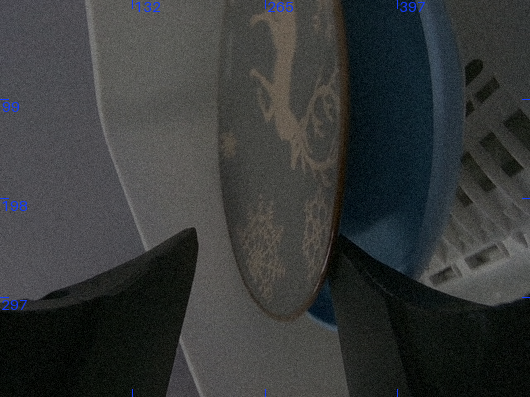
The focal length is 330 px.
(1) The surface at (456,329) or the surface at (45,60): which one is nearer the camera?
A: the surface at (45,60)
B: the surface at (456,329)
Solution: B
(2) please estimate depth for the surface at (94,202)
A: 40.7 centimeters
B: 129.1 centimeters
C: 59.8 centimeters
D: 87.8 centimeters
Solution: C
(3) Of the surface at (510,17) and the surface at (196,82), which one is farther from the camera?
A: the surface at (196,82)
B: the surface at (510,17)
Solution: A
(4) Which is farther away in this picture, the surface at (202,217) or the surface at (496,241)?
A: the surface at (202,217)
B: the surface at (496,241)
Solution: A
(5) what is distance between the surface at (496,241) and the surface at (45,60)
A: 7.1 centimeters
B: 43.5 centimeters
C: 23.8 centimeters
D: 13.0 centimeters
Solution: B
